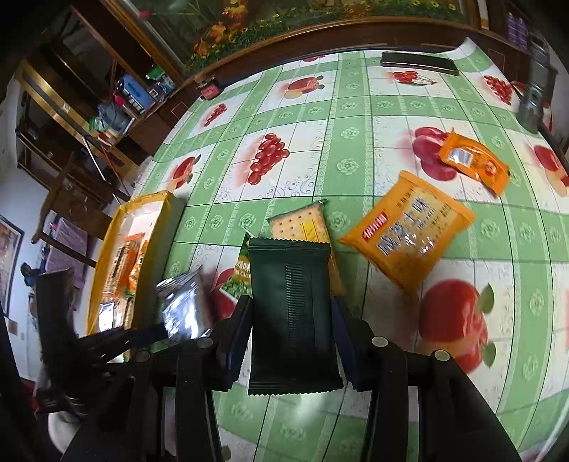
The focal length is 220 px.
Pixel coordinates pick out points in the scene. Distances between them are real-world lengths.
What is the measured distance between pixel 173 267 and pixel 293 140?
0.23 meters

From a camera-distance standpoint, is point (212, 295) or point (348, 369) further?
point (212, 295)

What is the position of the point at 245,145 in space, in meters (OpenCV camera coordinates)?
(-0.068, -0.153, 0.307)

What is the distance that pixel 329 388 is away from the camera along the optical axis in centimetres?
9.6

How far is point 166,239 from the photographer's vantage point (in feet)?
0.89

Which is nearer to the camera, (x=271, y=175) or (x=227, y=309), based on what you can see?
(x=227, y=309)

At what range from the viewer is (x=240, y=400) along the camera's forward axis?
0.531ft

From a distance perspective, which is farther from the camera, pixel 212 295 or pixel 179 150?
pixel 179 150

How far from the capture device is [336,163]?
0.742 feet

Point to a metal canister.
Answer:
(533, 96)

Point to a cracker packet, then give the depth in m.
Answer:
(299, 224), 0.189 m

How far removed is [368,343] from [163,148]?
0.57 m

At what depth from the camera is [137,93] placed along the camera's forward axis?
990 mm

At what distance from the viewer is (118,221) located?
13.25 inches

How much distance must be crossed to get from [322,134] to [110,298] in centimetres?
41.0

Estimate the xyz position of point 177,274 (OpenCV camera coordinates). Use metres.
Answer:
(-0.146, 0.038, 0.254)

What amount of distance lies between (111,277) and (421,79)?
0.63 metres

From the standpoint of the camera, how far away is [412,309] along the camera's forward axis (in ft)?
0.47

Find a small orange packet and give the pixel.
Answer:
[473,160]

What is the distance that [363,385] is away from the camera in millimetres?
62

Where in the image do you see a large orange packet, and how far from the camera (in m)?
[409, 231], 0.151 m

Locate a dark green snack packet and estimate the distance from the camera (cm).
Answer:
(292,316), 11.2 cm
